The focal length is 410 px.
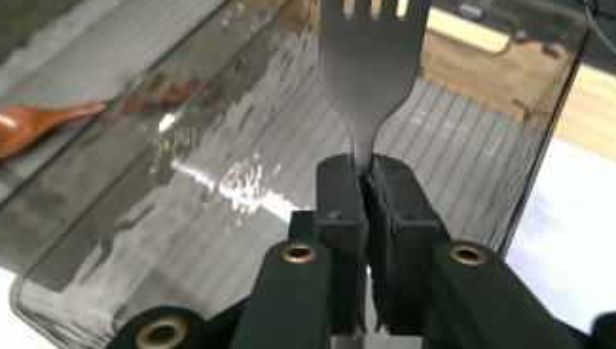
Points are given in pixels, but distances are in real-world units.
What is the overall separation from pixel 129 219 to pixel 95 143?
0.132ft

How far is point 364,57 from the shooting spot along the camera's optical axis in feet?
0.27

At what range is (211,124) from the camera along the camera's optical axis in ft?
0.73

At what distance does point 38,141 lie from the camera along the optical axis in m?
0.28

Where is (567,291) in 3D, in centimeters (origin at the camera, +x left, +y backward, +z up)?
(-14.0, -21.9, -6.3)

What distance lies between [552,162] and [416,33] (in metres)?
0.22

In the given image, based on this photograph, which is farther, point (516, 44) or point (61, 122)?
point (61, 122)

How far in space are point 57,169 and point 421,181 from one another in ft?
0.64

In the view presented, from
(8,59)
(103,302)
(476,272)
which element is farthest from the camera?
(8,59)

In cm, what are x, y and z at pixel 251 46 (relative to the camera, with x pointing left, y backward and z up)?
(3.1, -22.1, 6.9)

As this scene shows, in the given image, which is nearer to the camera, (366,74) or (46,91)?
(366,74)

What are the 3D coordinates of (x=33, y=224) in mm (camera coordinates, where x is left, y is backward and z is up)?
(127, -193, -23)

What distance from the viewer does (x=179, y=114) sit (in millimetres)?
196

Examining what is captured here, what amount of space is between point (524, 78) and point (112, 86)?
286mm

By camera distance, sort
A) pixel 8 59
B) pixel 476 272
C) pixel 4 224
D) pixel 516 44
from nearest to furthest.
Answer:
pixel 476 272, pixel 4 224, pixel 516 44, pixel 8 59

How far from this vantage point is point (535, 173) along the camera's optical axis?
0.562 feet

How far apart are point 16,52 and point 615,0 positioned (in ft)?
5.25

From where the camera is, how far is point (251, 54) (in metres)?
0.22

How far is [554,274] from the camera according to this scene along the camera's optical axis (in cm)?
22.4

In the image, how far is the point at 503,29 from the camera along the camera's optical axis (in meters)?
0.24

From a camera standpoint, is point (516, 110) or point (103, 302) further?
point (516, 110)

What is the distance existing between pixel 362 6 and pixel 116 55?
289 mm

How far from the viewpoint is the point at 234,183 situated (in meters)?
0.26
